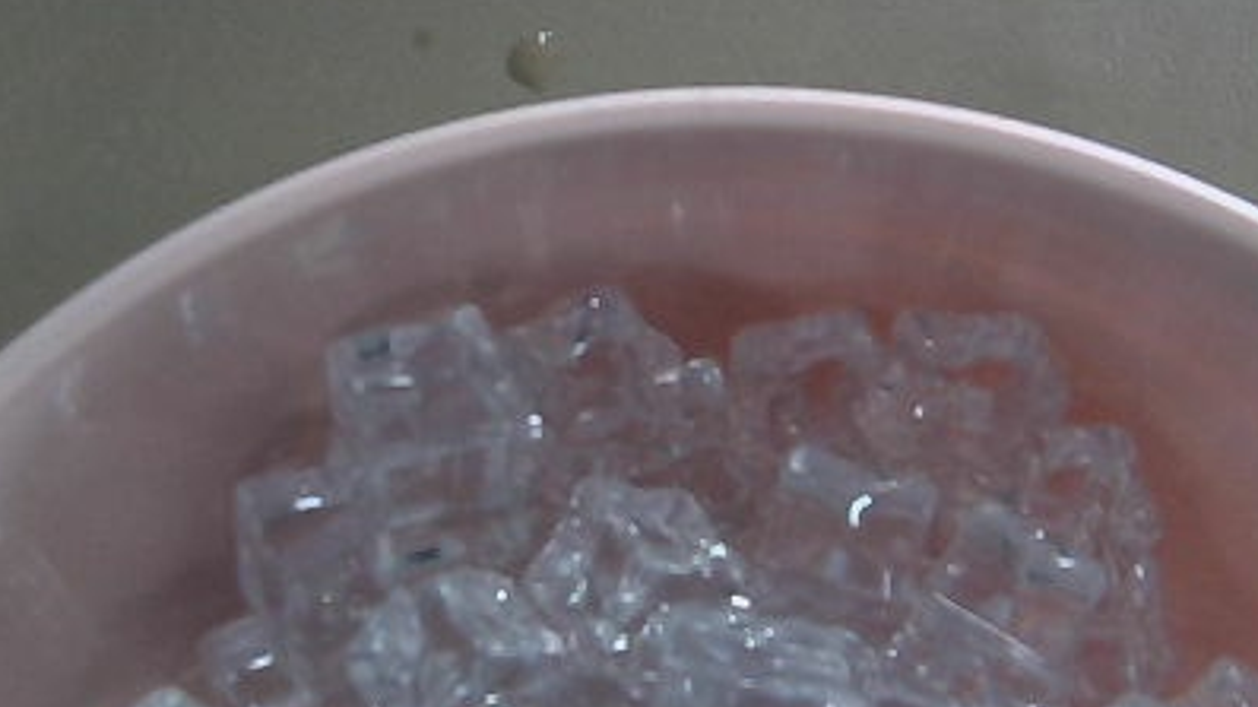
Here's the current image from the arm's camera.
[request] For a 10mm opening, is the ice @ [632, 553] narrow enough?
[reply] no
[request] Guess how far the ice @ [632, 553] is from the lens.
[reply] 7in
